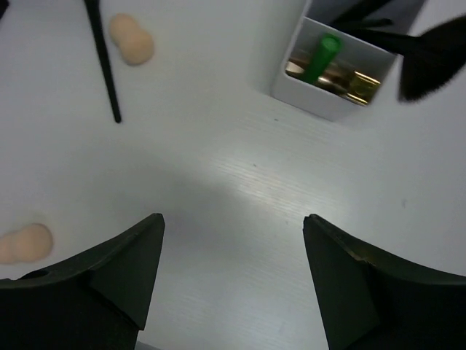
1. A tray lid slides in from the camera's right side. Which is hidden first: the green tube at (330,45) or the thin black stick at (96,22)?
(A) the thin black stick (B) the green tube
B
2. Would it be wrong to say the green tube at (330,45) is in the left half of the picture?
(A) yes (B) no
A
